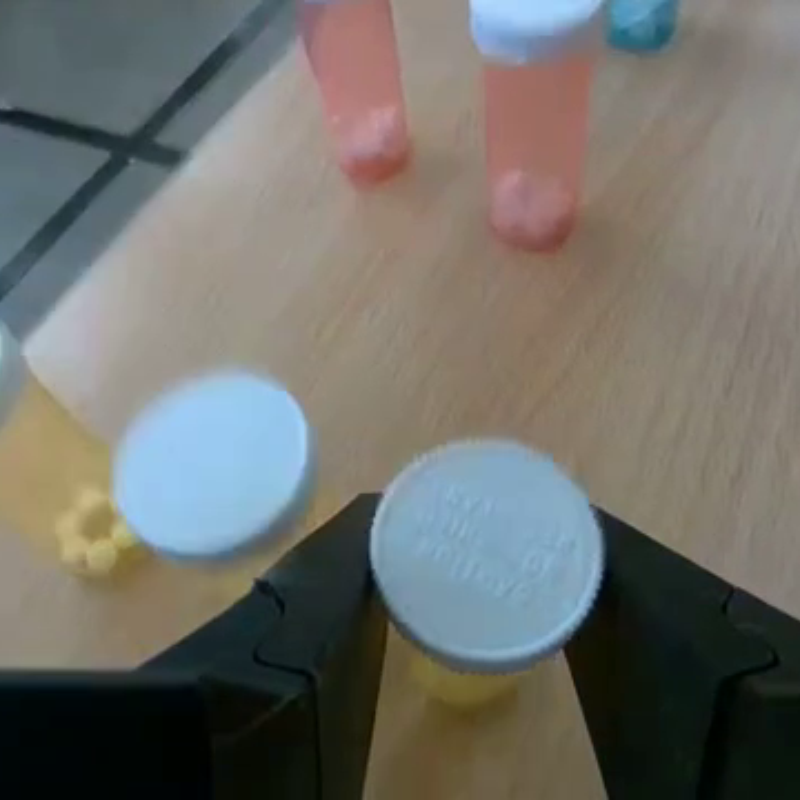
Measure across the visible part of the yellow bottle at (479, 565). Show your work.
Physical size: about 2.6 cm
Opposite edges: (387, 606), (594, 515)
Size in the image = sqrt((594 - 387)^2 + (606 - 515)^2) = 226 px
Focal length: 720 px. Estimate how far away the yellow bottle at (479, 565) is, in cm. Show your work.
Depth = focal length * physical size / size in the image = 720 * 2.6 / 226 = 8.3 cm
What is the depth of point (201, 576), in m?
0.146
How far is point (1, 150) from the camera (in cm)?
185.5
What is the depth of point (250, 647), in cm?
6.3
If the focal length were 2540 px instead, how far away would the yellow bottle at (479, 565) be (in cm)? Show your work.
Depth = focal length * physical size / size in the image = 2540 * 2.6 / 226 = 29.2 cm
